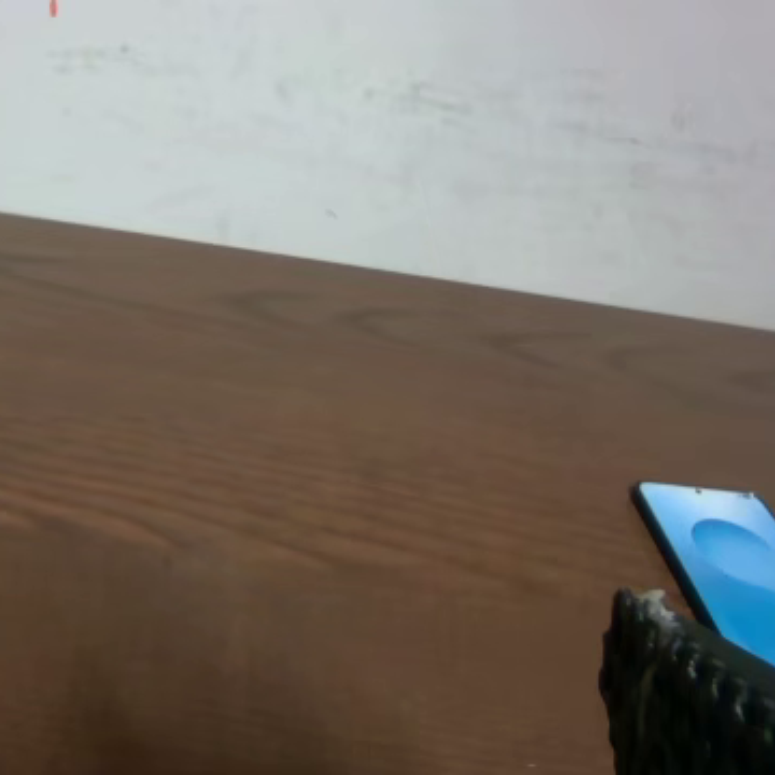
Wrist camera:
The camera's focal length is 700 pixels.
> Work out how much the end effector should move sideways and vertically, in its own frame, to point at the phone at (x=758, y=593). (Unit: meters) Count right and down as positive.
(+0.22, +0.16)
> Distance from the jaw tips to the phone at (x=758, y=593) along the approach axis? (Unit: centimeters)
18
